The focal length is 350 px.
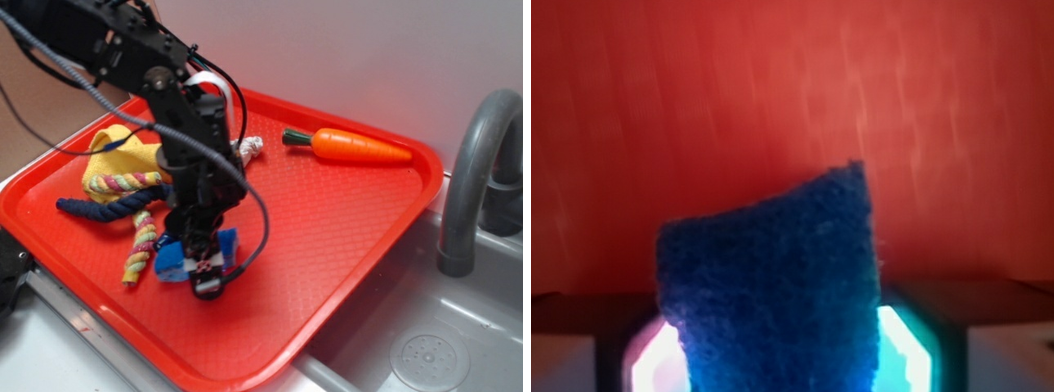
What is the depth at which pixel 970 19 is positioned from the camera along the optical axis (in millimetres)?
69

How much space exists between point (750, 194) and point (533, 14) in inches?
2.35

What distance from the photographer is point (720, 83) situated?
0.069 meters

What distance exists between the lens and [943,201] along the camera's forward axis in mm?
75

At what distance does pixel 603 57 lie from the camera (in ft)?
0.216

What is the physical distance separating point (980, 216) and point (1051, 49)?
3.9 centimetres

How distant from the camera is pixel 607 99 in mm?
67

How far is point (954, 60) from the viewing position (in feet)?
0.231

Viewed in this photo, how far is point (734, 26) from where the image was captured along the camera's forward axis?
67 millimetres

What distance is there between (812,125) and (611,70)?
4.3cm

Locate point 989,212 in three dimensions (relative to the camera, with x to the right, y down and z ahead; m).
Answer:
(0.043, 0.004, 0.075)

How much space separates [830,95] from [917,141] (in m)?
0.020

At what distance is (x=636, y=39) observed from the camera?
6.6cm

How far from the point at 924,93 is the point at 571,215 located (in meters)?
0.079

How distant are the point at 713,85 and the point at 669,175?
0.021 m

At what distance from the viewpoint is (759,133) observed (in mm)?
70

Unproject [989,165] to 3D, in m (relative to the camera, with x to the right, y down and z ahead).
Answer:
(0.042, -0.007, 0.074)

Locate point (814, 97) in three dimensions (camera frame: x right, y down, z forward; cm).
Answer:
(0.5, -2.0, 7.0)
